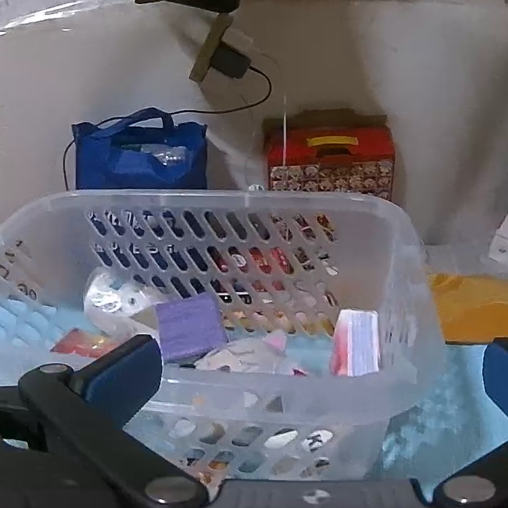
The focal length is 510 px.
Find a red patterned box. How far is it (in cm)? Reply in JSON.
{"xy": [330, 160], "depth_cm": 99.6}
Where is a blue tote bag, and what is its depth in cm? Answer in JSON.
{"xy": [139, 158], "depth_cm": 83.3}
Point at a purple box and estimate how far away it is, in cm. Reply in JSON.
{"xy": [191, 328], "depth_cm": 31.7}
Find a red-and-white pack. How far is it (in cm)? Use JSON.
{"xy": [357, 344], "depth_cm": 30.2}
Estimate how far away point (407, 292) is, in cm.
25.6
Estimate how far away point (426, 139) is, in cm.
108.5
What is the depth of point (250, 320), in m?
0.385
